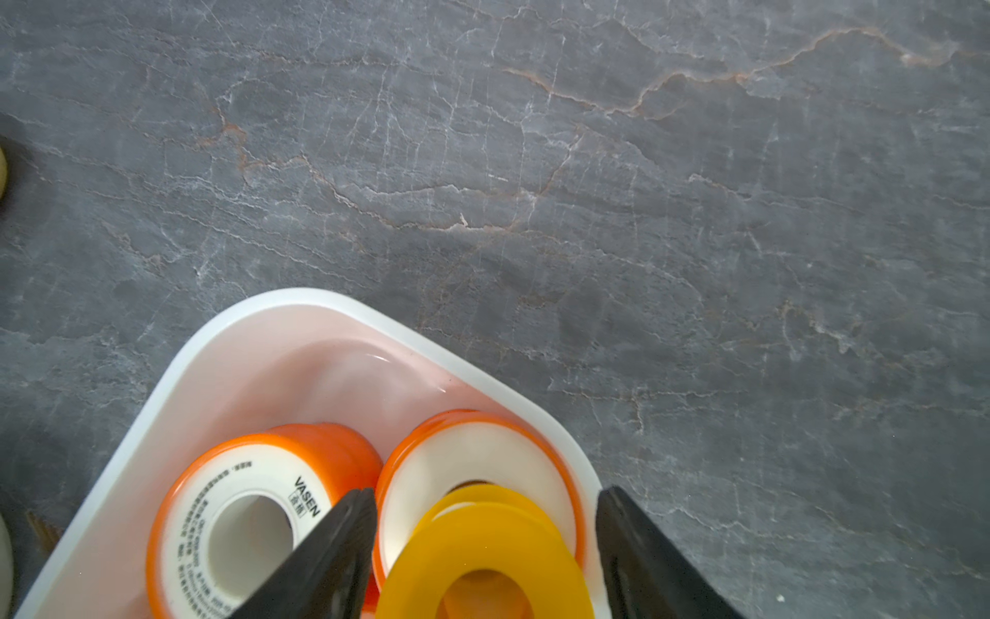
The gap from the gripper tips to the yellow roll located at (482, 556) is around 1.2cm.
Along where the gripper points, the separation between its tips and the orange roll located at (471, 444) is 2.8cm.
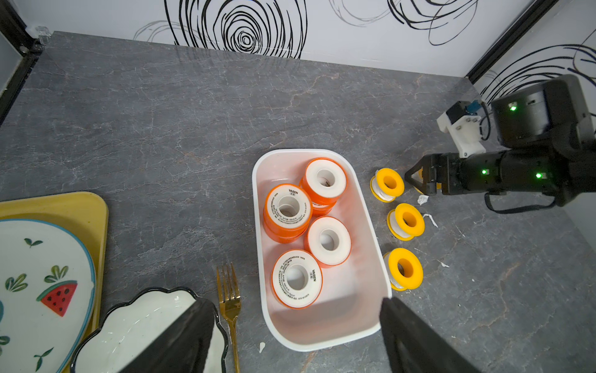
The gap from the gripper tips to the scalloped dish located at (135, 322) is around 25.1cm.
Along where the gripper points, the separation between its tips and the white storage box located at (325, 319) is 11.9cm.
